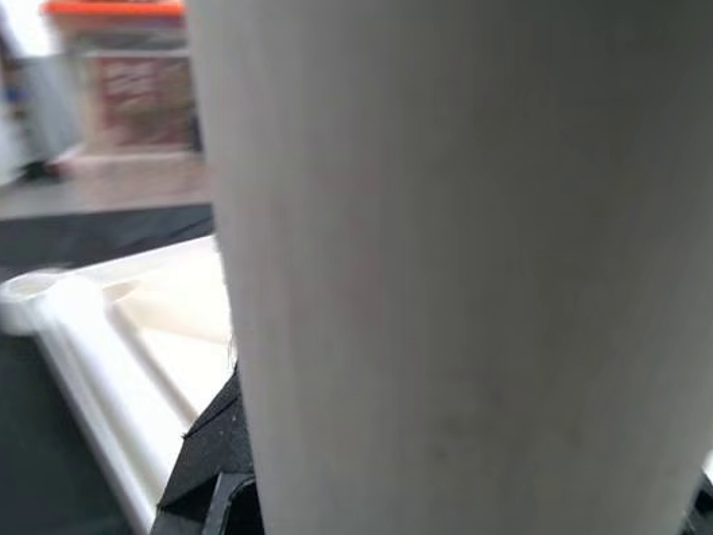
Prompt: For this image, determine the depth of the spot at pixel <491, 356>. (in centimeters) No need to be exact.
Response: Depth: 5 cm.

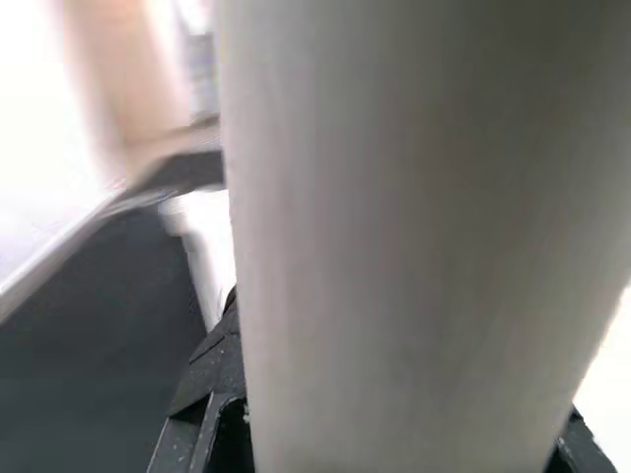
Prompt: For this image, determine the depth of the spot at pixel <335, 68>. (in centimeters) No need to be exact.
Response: Depth: 4 cm.

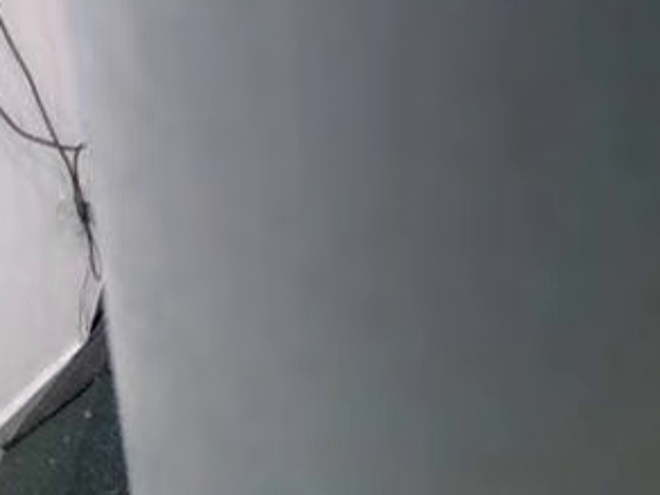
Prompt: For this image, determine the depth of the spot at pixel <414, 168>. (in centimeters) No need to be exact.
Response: Depth: 5 cm.

